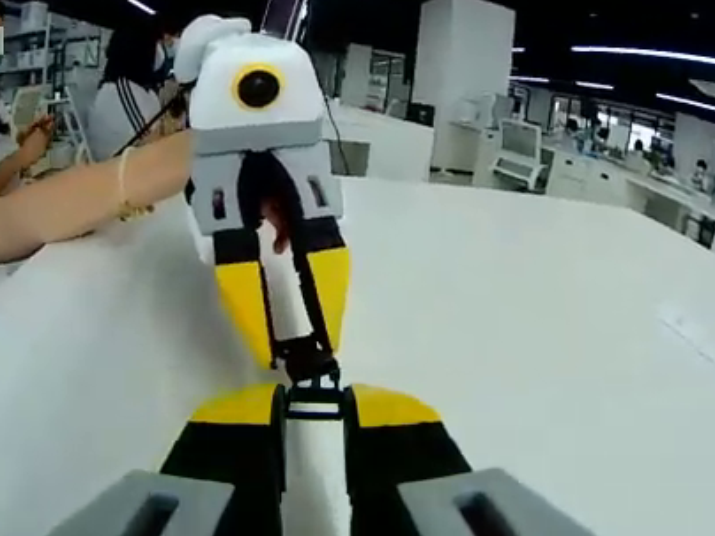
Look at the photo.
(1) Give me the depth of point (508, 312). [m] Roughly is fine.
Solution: 0.28
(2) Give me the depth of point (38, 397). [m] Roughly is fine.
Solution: 0.13
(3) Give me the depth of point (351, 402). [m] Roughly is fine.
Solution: 0.11
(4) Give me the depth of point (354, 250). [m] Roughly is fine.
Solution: 0.35
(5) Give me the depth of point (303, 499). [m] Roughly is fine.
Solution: 0.12
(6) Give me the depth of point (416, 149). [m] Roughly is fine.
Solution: 2.07
